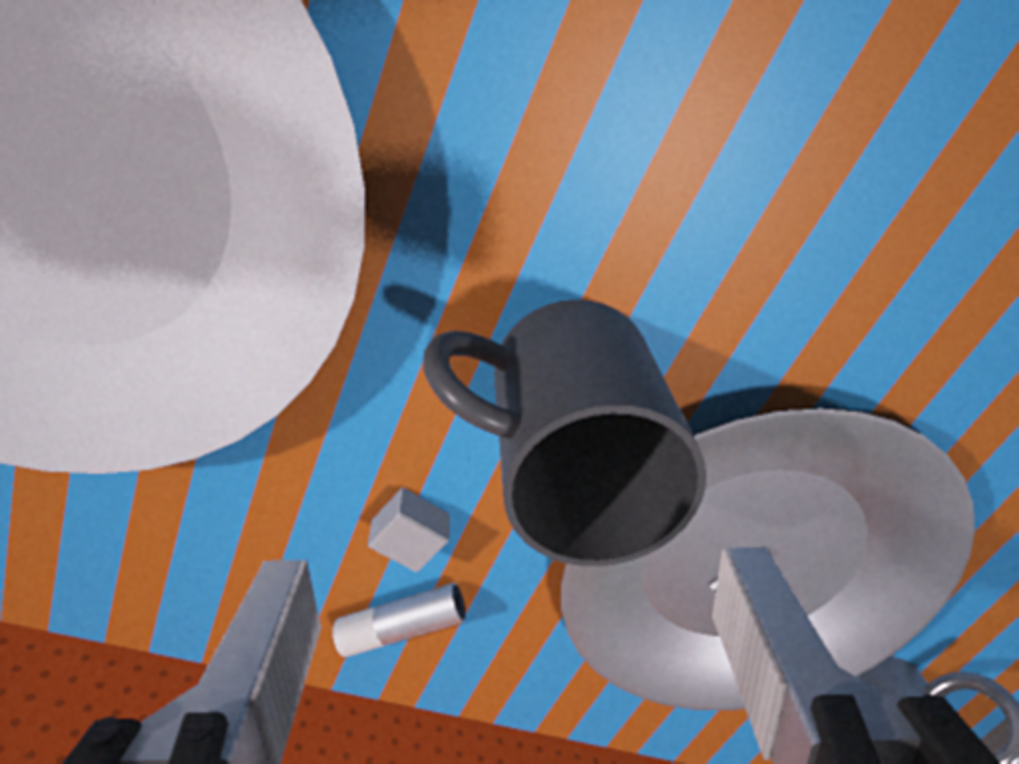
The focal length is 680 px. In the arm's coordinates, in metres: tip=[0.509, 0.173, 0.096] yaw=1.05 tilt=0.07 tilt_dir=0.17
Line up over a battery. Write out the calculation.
Battery: pixel (399, 619)
Spot straight below the gripper: (491, 295)
Error right in the image ~ -0.057 m
Error up in the image ~ -0.177 m
Image right, in the arm's axes = (cos(yaw), sin(yaw)) = (cos(1.05), sin(1.05)) = (0.498, 0.867)
Image up, in the arm's axes = (-sin(yaw), cos(yaw)) = (-0.867, 0.498)
Move = error right * image right + error up * image up = -0.057 * (0.498, 0.867) + (-0.177) * (-0.867, 0.498) = (0.125, -0.138) m
Goal = tip + move = (0.509, 0.173) + (0.125, -0.138) = (0.634, 0.035) m
Distance to move = sqrt(0.125**2 + (-0.138)**2) = 0.186 m
Already lined up (within 0.02 m)? 0.186 >= 0.02, so no
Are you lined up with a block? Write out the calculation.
Block: pixel (408, 530)
Spot straight below the gripper: (491, 295)
Error right in the image ~ -0.045 m
Error up in the image ~ -0.111 m
Image right, in the arm's axes = (cos(yaw), sin(yaw)) = (cos(1.05), sin(1.05)) = (0.498, 0.867)
Image up, in the arm's axes = (-sin(yaw), cos(yaw)) = (-0.867, 0.498)
Move = error right * image right + error up * image up = -0.045 * (0.498, 0.867) + (-0.111) * (-0.867, 0.498) = (0.074, -0.094) m
Goal = tip + move = (0.509, 0.173) + (0.074, -0.094) = (0.583, 0.079) m
Distance to move = sqrt(0.074**2 + (-0.094)**2) = 0.120 m
Lined up (within 0.02 m)? 0.120 >= 0.02, so no
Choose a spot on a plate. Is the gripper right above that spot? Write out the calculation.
Plate: pixel (166, 225)
Spot straight below the gripper: (491, 295)
Error right in the image ~ -0.125 m
Error up in the image ~ 0.038 m
Image right, in the arm's axes = (cos(yaw), sin(yaw)) = (cos(1.05), sin(1.05)) = (0.498, 0.867)
Image up, in the arm's axes = (-sin(yaw), cos(yaw)) = (-0.867, 0.498)
Move = error right * image right + error up * image up = -0.125 * (0.498, 0.867) + 0.038 * (-0.867, 0.498) = (-0.095, -0.089) m
Goal = tip + move = (0.509, 0.173) + (-0.095, -0.089) = (0.414, 0.084) m
Distance to move = sqrt((-0.095)**2 + (-0.089)**2) = 0.130 m
Lined up (within 0.02 m)? 0.130 >= 0.02, so no
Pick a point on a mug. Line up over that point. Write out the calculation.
Mug: pixel (584, 464)
Spot straight below the gripper: (491, 295)
Error right in the image ~ 0.038 m
Error up in the image ~ -0.072 m
Image right, in the arm's axes = (cos(yaw), sin(yaw)) = (cos(1.05), sin(1.05)) = (0.498, 0.867)
Image up, in the arm's axes = (-sin(yaw), cos(yaw)) = (-0.867, 0.498)
Move = error right * image right + error up * image up = 0.038 * (0.498, 0.867) + (-0.072) * (-0.867, 0.498) = (0.081, -0.003) m
Goal = tip + move = (0.509, 0.173) + (0.081, -0.003) = (0.590, 0.170) m
Distance to move = sqrt(0.081**2 + (-0.003)**2) = 0.081 m
Already lined up (within 0.02 m)? 0.081 >= 0.02, so no
